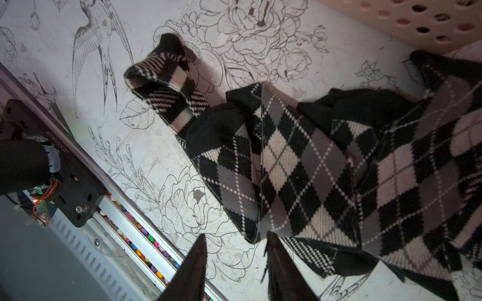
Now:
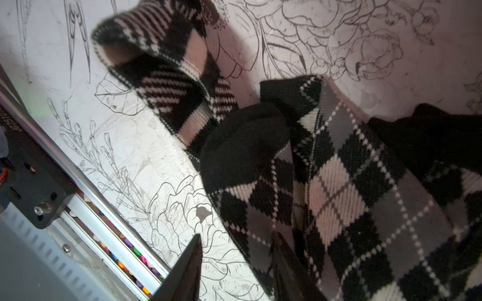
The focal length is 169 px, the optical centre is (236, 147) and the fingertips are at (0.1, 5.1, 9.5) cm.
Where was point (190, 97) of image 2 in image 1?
[178, 103]
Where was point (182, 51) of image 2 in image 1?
[170, 77]
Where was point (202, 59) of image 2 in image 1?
[182, 80]
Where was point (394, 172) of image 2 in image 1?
[308, 131]
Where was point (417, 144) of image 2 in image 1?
[322, 111]
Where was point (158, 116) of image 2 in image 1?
[158, 114]
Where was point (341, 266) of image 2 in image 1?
[288, 203]
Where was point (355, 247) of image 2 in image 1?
[296, 188]
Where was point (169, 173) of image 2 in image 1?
[172, 167]
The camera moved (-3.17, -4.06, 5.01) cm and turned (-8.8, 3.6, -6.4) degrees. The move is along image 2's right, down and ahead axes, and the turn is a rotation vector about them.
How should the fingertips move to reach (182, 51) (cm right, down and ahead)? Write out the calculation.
In image 1: (170, 77)
Lens distortion: small
With the camera's turn undone = (170, 77) rotated by (8.8, -3.6, 6.4) degrees = (162, 33)
Shift in x = 162 - 182 = -20 px
Pixels from centre = 162 - 236 = -74 px
Depth = (focal length × move right - pixels from centre × move ahead) / shift = (169 × (-3.17) - (-74) × 5.01) / (-20) = (-535.73 - (-370.74)) / (-20) = -164.99 / (-20) = 8.2 cm
Right of the camera ≈ -2.6 cm
Down from the camera ≈ -4.4 cm
From the fingertips = (right, down, depth) - fingertips = (-2.6, -4.4, 8.2) - (0.1, 5.1, 9.5) = (-2.7, -9.5, -1.3) cm
Between the fingers? no
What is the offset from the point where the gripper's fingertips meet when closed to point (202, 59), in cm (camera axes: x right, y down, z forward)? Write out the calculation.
In image 1: (182, 80)
Lens distortion: small
With the camera's turn undone = (182, 80) rotated by (8.8, -3.6, 6.4) degrees = (175, 39)
Shift in x = 175 - 202 = -27 px
Pixels from centre = 175 - 236 = -61 px
Depth = (focal length × move right - pixels from centre × move ahead) / shift = (169 × (-3.17) - (-61) × 5.01) / (-27) = (-535.73 - (-305.61)) / (-27) = -230.12 / (-27) = 8.5 cm
Right of the camera ≈ -1.7 cm
Down from the camera ≈ -4.2 cm
From the fingertips = (right, down, depth) - fingertips = (-1.7, -4.2, 8.5) - (0.1, 5.1, 9.5) = (-1.8, -9.3, -1.0) cm
Between the fingers? no
